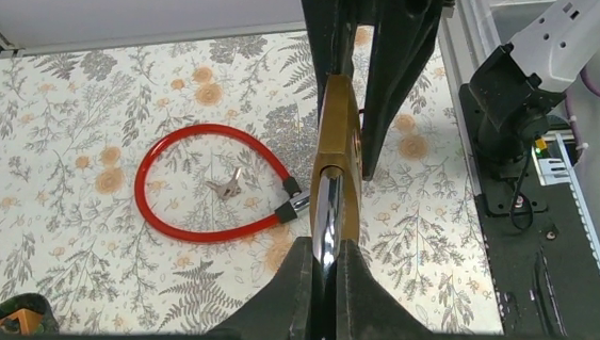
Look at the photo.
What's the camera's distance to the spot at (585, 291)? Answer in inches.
Somewhere near 18.6in.
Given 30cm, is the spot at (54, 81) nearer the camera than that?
No.
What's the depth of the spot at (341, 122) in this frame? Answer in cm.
Looks like 16.1cm.
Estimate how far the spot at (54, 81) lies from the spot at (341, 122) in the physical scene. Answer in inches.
Roughly 27.7in in a straight line.
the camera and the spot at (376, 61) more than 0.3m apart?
No.
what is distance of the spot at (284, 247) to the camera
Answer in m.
0.549m.
